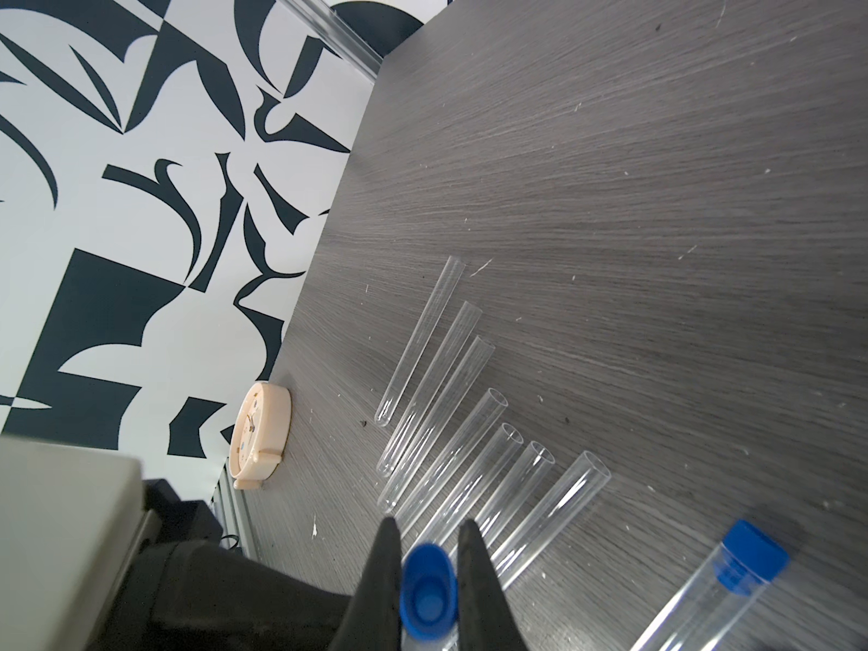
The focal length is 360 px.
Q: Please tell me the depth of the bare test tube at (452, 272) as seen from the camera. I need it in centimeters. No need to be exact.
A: 32 centimeters
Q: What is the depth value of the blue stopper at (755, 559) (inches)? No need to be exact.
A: 5 inches
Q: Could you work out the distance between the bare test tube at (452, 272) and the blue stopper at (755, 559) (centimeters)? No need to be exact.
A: 25 centimeters
